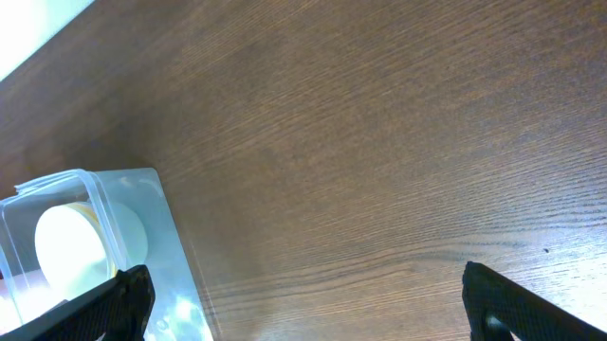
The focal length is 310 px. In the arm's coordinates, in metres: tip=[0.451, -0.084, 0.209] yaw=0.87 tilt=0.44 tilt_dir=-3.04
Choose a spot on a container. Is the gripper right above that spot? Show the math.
Container: at (112, 189)
Where the gripper would land: (373, 178)
Error right in the image: about -0.255 m
Error up in the image: about -0.017 m
Image right, in the arm's axes = (cos(yaw), sin(yaw)) = (cos(0.87), sin(0.87)) = (0.645, 0.764)
Image up, in the arm's axes = (-sin(yaw), cos(yaw)) = (-0.764, 0.645)
Move = error right * image right + error up * image up = -0.255 * (0.645, 0.764) + (-0.017) * (-0.764, 0.645) = (-0.151, -0.206) m
New position = tip + move = (0.451, -0.084) + (-0.151, -0.206) = (0.300, -0.290) m
Distance to move = sqrt((-0.151)^2 + (-0.206)^2) = 0.255 m
Lined up (within 0.02 m)? 0.255 >= 0.02, so no
